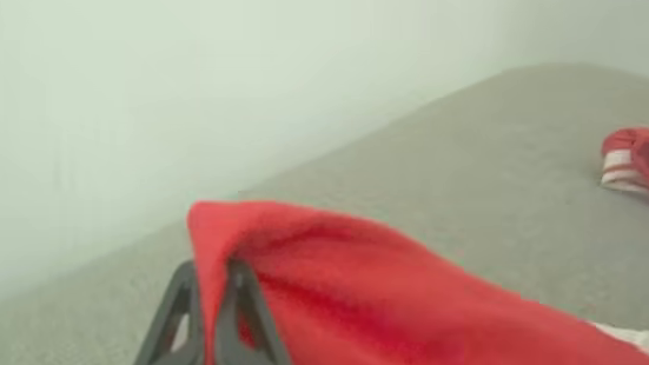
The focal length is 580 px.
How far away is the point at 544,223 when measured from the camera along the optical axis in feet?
1.082

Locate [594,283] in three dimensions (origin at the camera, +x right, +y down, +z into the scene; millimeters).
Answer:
(124, 48, 288)

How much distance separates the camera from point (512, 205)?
0.345 meters

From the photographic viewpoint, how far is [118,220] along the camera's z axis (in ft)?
1.577

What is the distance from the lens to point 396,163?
0.397m

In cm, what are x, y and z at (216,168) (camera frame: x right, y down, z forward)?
(-10.2, -1.4, 53.7)

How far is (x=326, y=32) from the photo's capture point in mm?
571

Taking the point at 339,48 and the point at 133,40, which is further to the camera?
the point at 339,48

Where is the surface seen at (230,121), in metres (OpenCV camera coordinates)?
(-0.087, -0.057, 0.530)

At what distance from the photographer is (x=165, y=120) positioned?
0.483 metres

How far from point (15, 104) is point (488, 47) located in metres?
0.550

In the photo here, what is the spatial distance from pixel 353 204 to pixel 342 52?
27.9 centimetres

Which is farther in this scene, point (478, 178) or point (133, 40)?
point (133, 40)

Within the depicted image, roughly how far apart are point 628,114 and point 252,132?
11.63 inches

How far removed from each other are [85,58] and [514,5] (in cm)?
52.6

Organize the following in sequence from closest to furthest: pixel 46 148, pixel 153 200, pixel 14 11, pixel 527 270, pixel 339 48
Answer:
pixel 527 270 < pixel 14 11 < pixel 46 148 < pixel 153 200 < pixel 339 48

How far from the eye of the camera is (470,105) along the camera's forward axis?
48.1 centimetres

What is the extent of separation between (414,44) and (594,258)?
0.402m

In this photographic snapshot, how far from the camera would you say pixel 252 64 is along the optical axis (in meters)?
0.526

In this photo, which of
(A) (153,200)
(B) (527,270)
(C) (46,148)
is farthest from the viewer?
(A) (153,200)

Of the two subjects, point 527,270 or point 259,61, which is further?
point 259,61

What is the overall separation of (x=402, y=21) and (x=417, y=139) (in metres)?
0.244

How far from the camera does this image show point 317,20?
21.98 inches
